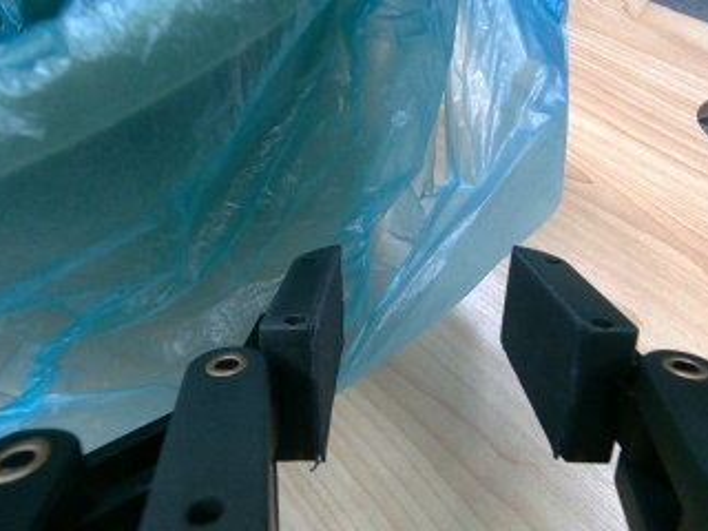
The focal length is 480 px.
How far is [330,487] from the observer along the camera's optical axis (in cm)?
21.0

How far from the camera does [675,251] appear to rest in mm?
248

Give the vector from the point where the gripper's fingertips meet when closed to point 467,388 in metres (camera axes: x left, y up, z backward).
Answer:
(-0.040, -0.052, -0.113)

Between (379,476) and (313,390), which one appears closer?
(313,390)

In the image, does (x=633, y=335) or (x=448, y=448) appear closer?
(x=633, y=335)

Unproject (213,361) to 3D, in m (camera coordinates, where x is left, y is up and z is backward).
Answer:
(0.020, -0.014, -0.070)

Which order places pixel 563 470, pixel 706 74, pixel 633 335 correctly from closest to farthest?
pixel 633 335, pixel 563 470, pixel 706 74

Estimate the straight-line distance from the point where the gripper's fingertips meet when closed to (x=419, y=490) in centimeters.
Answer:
13.0

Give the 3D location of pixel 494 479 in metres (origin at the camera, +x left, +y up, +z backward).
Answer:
(-0.060, -0.092, -0.203)

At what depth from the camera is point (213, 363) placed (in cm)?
7.0

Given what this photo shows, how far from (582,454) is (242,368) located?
56mm

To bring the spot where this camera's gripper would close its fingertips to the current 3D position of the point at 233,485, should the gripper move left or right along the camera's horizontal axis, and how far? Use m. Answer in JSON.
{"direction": "left", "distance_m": 0.027}

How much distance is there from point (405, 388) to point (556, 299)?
0.523 ft

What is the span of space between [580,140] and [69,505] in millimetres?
317

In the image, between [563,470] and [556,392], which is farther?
[563,470]

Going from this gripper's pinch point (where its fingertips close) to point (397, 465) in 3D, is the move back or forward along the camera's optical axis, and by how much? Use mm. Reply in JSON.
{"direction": "forward", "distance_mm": 99}

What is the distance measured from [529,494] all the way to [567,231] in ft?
0.46

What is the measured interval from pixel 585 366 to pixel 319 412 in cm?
4.2

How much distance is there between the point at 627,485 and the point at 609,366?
17 mm

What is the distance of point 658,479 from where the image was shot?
6.2cm

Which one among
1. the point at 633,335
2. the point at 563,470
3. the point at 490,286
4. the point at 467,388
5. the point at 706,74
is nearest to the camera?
the point at 633,335

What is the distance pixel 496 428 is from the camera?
21.3 cm

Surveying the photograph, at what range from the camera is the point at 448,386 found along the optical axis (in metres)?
0.23

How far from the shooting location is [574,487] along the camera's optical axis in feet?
0.65

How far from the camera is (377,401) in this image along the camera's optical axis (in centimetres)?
22.7

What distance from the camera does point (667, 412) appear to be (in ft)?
0.18

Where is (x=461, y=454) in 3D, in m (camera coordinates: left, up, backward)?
(-0.048, -0.083, -0.210)
